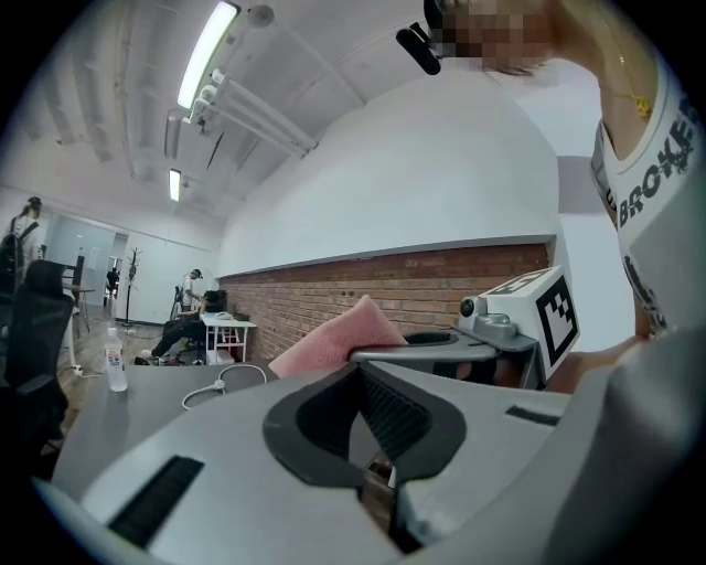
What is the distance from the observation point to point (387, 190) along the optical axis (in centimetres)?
91.5

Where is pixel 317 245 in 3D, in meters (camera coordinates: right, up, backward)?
(-0.273, 0.257, -1.209)

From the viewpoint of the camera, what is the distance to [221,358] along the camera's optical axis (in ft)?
5.677

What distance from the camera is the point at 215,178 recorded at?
2.427 m

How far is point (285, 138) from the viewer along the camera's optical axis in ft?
4.772

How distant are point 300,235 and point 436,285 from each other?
44.41 inches

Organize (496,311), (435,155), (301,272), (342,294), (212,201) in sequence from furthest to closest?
(212,201) → (301,272) → (342,294) → (435,155) → (496,311)

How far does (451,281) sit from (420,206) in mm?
409

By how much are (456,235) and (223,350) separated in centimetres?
298.2

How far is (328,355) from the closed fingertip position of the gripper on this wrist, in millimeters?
27

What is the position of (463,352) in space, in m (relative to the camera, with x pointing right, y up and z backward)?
(0.068, -0.045, -0.088)

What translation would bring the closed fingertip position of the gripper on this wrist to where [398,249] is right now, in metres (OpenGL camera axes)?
(0.226, 0.210, -0.736)

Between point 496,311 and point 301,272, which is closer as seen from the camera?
point 496,311

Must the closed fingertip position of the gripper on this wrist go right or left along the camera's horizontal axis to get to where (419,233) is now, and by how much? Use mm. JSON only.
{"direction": "right", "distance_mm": 309}

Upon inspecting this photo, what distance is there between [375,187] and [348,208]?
231 mm

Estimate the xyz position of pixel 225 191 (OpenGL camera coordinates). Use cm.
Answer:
(-278.8, 192.8, -284.8)

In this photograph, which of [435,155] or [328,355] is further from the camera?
[435,155]

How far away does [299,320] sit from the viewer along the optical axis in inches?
55.66

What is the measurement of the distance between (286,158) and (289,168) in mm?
448

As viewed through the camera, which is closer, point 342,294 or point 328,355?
point 328,355

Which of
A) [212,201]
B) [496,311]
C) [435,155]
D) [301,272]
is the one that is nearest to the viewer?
[496,311]

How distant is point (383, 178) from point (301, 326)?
129.8 cm

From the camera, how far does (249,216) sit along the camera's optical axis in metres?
2.508

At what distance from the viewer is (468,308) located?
13.6cm

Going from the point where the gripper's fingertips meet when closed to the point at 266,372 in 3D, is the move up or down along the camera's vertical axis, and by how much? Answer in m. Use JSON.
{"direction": "down", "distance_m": 0.412}

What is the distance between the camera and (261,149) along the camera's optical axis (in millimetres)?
1959

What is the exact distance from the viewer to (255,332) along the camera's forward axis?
6.379 feet
